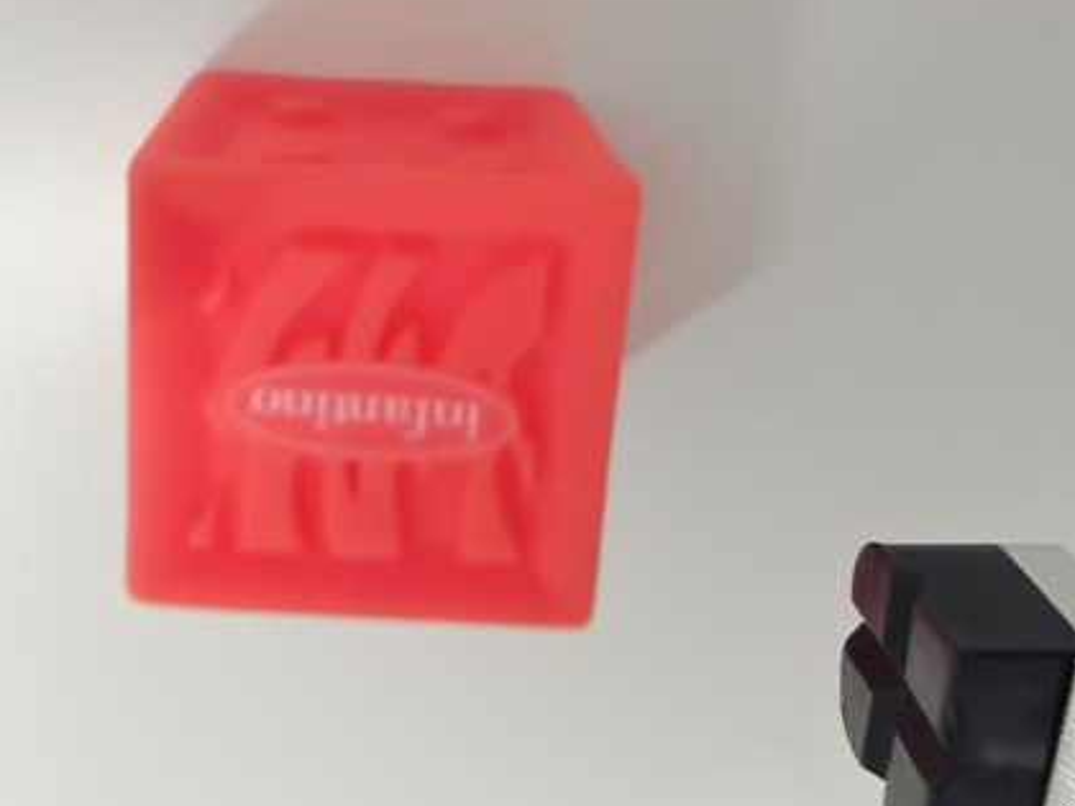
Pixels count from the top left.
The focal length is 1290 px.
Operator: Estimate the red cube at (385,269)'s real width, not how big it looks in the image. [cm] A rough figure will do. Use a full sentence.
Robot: In reality, the red cube at (385,269) is 5 centimeters wide.
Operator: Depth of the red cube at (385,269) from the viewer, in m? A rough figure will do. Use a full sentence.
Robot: The red cube at (385,269) is at a depth of 0.14 meters.
